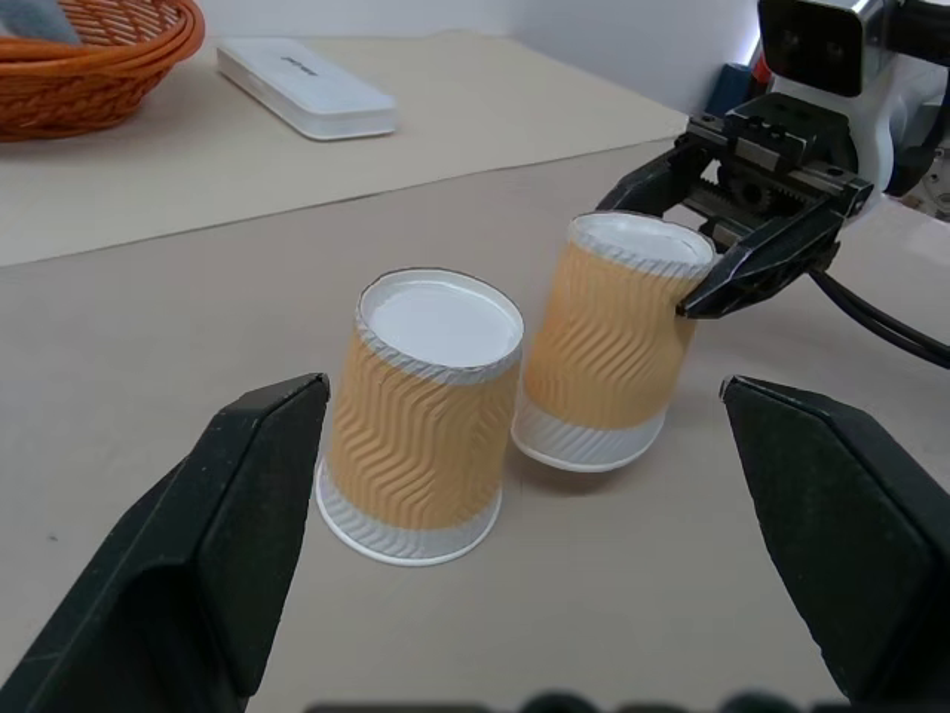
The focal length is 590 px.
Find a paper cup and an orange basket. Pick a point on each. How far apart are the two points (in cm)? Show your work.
Paper cup: at (410, 471), depth ≈ 18.6 cm
Orange basket: at (61, 89), depth ≈ 36.1 cm
Gap in the image plane ≈ 30.8 cm
Depth gap = 36.1 - 18.6 = 17.5 cm
Straight-line distance = √(gap in the image plane² + depth gap²) = √(30.8² + 17.5²) = 35.4 cm
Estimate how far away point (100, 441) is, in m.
0.218
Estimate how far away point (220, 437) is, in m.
0.074
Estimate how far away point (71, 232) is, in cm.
31.9
